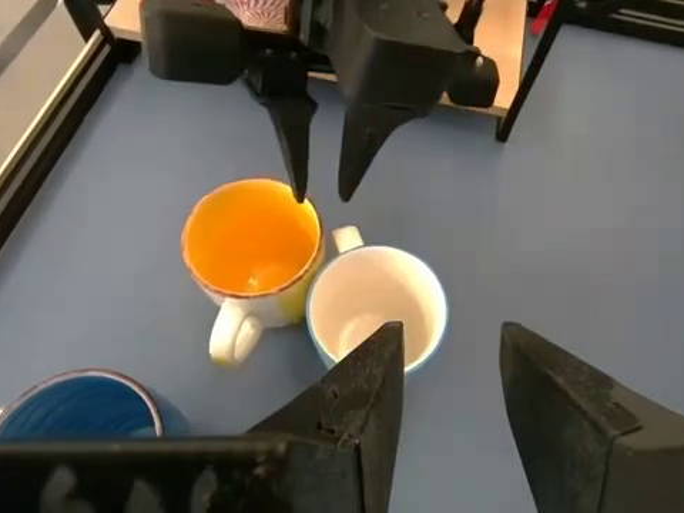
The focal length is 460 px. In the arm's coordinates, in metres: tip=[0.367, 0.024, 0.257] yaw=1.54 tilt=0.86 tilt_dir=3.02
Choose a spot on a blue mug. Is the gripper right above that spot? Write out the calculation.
Blue mug: pixel (89, 403)
Going straight down, the gripper lands at: (391, 457)
Offset right in the image ≈ -0.180 m
Offset up in the image ≈ 0.019 m
Image right, in the arm's axes = (cos(yaw), sin(yaw)) = (cos(1.54), sin(1.54)) = (0.031, 1.000)
Image up, in the arm's axes = (-sin(yaw), cos(yaw)) = (-1.000, 0.031)
Move = offset right × image right + offset up × image up = -0.180 × (0.031, 1.000) + 0.019 × (-1.000, 0.031) = (-0.025, -0.179) m
Target = tip + move = (0.367, 0.024) + (-0.025, -0.179) = (0.342, -0.155) m
Distance to move = √((-0.025)² + (-0.179)²) = 0.181 m
Lined up (within 0.02 m)? 0.181 ≥ 0.02, so no
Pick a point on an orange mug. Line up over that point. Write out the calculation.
Orange mug: pixel (254, 247)
Going straight down, the gripper lands at: (391, 457)
Offset right in the image ≈ -0.106 m
Offset up in the image ≈ 0.138 m
Image right, in the arm's axes = (cos(yaw), sin(yaw)) = (cos(1.54), sin(1.54)) = (0.031, 1.000)
Image up, in the arm's axes = (-sin(yaw), cos(yaw)) = (-1.000, 0.031)
Move = offset right × image right + offset up × image up = -0.106 × (0.031, 1.000) + 0.138 × (-1.000, 0.031) = (-0.141, -0.102) m
Target = tip + move = (0.367, 0.024) + (-0.141, -0.102) = (0.226, -0.078) m
Distance to move = √((-0.141)² + (-0.102)²) = 0.174 m
Lined up to begin with (within 0.02 m)? 0.174 ≥ 0.02, so no
